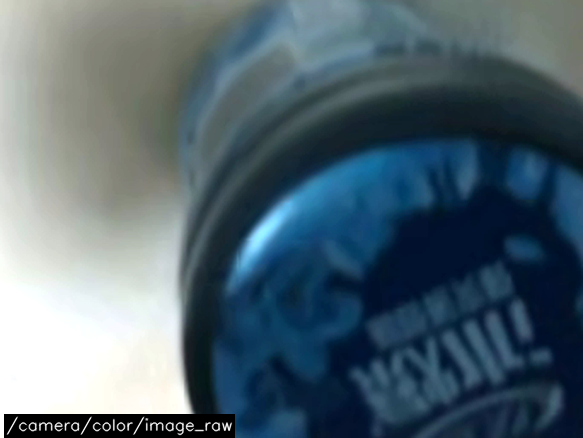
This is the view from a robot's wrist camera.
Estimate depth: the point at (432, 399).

It's 0.089 m away.

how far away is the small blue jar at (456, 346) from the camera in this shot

Looks like 0.087 m.

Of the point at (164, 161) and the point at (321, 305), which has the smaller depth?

The point at (321, 305) is closer.

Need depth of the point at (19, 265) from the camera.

0.165 m or so.

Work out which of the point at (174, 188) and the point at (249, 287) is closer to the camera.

The point at (249, 287), I think.

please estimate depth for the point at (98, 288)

Around 0.168 m.

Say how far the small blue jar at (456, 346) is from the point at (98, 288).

Somewhere around 0.092 m.

